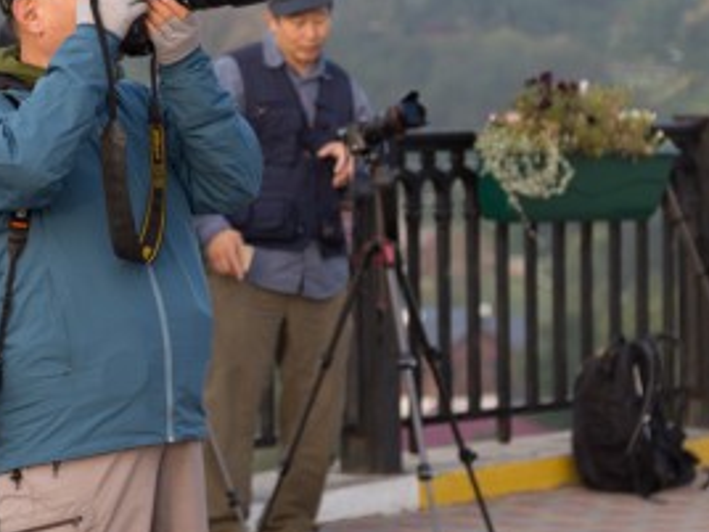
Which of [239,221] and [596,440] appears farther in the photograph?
[596,440]

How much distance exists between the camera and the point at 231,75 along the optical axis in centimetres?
792

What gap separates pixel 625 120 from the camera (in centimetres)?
957

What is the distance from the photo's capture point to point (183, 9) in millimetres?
4109

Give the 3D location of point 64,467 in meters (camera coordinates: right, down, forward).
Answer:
(-0.45, 0.31, 4.07)

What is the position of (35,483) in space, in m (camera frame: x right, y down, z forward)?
(-0.50, 0.34, 4.09)

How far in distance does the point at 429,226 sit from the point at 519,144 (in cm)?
50

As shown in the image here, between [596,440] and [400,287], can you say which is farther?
[596,440]

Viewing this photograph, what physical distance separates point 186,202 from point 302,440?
12.4 feet

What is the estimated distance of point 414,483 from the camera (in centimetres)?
928

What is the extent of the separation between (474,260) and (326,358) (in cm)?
163

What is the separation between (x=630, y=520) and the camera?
355 inches

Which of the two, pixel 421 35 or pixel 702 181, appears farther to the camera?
pixel 421 35

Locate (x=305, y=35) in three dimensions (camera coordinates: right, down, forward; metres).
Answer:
(-0.15, -0.69, 7.89)

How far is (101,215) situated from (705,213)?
21.1ft

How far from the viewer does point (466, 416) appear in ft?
32.3

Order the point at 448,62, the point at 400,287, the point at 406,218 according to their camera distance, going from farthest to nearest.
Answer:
the point at 448,62 > the point at 406,218 > the point at 400,287

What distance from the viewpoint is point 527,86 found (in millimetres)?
9556

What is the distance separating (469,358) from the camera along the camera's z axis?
947 centimetres

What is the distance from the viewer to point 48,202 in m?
4.08

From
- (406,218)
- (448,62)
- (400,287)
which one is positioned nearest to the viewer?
(400,287)

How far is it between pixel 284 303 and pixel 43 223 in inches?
156

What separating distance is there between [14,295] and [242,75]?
12.7ft
